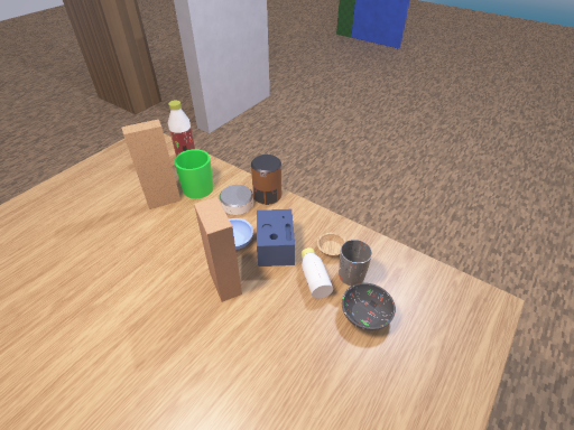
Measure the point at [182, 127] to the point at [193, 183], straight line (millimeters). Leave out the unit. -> 175
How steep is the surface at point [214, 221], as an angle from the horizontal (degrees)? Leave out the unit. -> 0
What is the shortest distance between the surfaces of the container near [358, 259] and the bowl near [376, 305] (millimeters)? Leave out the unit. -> 13
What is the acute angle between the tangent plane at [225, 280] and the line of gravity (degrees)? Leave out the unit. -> 0
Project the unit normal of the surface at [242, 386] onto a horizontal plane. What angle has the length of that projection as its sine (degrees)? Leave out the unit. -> 0
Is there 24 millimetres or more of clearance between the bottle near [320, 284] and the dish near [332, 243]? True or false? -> False.
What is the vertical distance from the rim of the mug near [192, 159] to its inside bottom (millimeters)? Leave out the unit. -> 94
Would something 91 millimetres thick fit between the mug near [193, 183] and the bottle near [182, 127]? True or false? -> False.
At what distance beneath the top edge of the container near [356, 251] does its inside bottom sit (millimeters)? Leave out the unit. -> 75
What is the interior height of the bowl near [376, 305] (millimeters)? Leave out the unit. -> 29
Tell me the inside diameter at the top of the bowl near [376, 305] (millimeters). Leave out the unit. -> 94
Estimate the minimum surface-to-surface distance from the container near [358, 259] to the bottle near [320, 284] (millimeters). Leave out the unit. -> 28
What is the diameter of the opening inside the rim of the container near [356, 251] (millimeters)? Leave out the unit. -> 59
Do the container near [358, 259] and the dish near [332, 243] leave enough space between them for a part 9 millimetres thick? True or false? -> True.
